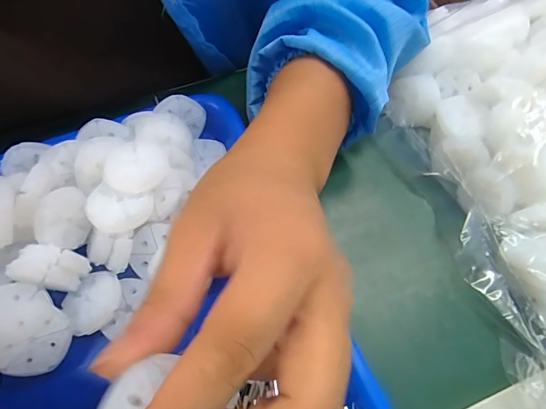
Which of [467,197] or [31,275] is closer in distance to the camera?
[31,275]

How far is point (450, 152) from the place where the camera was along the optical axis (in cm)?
27.2

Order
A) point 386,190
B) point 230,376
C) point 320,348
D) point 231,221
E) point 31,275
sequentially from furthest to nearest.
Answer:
point 386,190 → point 31,275 → point 231,221 → point 320,348 → point 230,376

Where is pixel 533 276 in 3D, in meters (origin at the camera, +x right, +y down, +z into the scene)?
(0.155, 0.043, 0.230)

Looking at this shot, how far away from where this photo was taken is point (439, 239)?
272mm

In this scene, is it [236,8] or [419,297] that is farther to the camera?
[236,8]

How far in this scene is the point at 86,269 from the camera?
9.11 inches

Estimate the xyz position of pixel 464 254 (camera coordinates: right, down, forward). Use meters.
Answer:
(0.128, 0.034, 0.258)

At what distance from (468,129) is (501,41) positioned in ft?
0.269

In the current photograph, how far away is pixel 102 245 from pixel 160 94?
149 millimetres

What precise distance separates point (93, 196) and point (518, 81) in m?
0.293

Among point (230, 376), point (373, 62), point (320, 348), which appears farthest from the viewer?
point (373, 62)

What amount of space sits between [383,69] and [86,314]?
23.1 centimetres

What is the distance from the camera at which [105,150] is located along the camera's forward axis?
242mm

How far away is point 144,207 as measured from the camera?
230mm

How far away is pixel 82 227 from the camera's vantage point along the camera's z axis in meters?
0.242

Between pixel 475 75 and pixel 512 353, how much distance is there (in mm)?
196

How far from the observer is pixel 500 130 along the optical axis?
0.256 metres

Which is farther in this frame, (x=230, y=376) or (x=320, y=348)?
(x=320, y=348)

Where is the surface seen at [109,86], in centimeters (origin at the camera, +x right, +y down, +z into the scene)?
(-13.0, -9.4, 30.5)

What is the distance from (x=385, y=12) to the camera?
246 millimetres

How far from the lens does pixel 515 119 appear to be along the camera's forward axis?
250 millimetres

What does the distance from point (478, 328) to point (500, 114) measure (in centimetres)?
14.2
